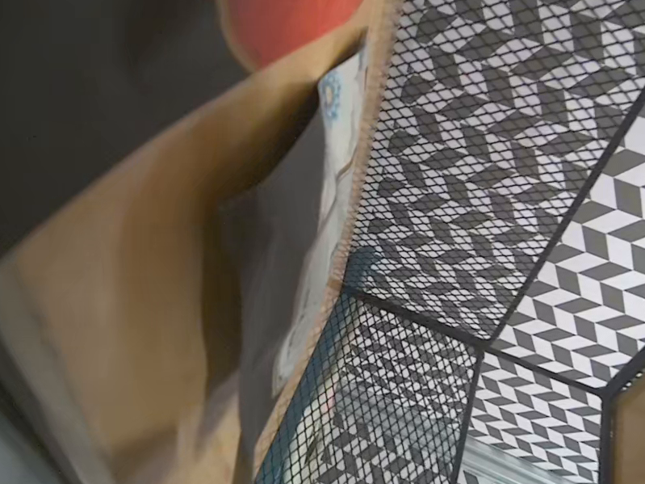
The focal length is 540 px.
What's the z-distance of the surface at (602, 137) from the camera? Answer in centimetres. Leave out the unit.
38.5

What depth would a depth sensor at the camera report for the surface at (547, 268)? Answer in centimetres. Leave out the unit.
51.9

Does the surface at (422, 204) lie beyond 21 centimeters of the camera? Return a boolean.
true

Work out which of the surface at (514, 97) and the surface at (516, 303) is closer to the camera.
surface at (514, 97)

